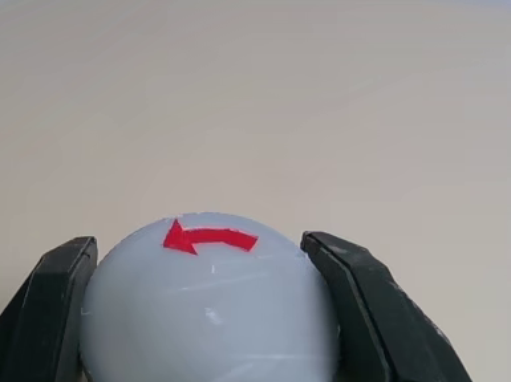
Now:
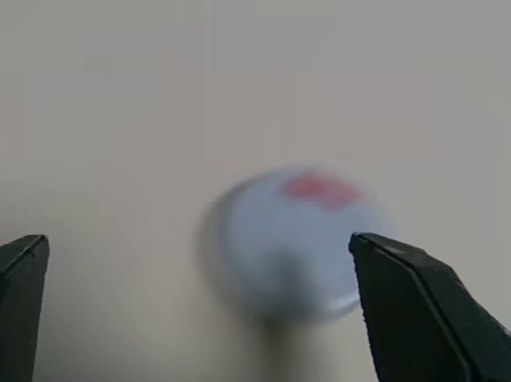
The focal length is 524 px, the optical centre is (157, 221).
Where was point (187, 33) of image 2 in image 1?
out of view
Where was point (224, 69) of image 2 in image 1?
out of view
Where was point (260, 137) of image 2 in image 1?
out of view
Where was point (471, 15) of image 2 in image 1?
out of view
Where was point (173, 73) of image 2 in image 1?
out of view
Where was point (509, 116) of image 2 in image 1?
out of view
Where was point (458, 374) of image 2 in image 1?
on the gripper
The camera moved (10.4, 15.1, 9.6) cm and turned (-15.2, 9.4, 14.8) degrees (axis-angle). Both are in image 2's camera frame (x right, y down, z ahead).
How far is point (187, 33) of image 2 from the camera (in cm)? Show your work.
Same point in image 1: out of view, so can't triangulate
Depth by eye ≈ 21.3 cm
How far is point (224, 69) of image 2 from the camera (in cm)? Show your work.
Same point in image 1: out of view, so can't triangulate
Depth by eye ≈ 20.0 cm
